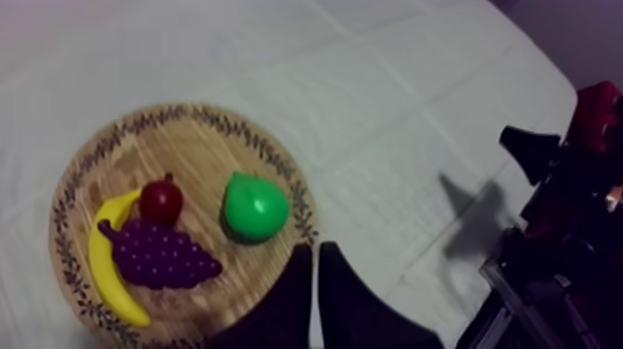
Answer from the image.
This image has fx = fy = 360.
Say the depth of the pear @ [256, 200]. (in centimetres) ~37.0 cm
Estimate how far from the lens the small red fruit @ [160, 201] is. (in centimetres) ~35.7 cm
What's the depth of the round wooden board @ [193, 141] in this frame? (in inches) ~17.4 in
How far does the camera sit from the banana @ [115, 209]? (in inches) ~14.0 in
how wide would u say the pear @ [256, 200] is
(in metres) ~0.069 m
